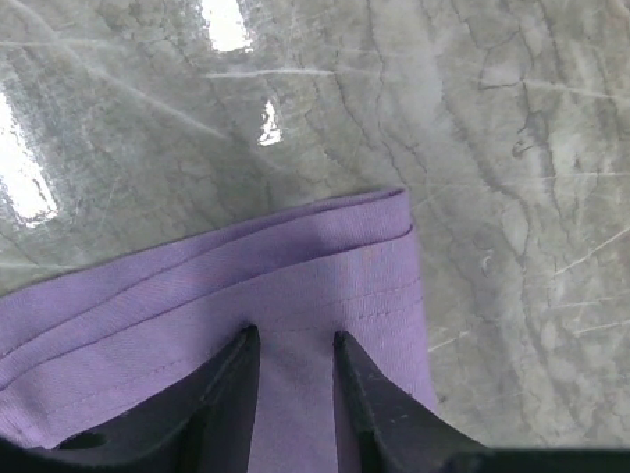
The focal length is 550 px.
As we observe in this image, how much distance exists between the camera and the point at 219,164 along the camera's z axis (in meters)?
0.139

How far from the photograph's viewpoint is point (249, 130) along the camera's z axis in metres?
0.139

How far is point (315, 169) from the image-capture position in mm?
144

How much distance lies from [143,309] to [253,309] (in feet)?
0.095

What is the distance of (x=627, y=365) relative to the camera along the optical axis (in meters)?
0.180

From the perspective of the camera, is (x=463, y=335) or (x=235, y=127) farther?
(x=463, y=335)

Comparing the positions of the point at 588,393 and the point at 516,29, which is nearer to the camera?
the point at 516,29

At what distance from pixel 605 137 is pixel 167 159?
123mm

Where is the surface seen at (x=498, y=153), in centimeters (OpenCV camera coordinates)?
(5.1, -2.3, 15.3)

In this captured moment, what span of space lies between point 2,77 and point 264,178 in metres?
0.064

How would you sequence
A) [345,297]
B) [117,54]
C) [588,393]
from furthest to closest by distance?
1. [588,393]
2. [345,297]
3. [117,54]

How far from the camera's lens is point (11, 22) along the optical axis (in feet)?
0.406

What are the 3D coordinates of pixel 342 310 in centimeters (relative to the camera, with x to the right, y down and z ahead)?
(0.8, 2.1, 15.1)

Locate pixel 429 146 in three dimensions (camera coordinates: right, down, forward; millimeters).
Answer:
(31, -24, 149)

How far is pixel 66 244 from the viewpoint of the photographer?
0.136m

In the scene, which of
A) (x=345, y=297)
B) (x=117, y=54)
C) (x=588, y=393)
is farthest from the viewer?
(x=588, y=393)

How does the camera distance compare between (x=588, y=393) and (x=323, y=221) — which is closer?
(x=323, y=221)

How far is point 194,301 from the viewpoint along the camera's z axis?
0.476ft

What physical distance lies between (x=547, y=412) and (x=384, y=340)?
0.069 meters

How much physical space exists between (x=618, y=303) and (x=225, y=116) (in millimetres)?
135

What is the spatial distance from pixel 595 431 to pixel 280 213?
136mm

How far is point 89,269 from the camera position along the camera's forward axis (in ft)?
0.454

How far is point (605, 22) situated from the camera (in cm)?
15.0
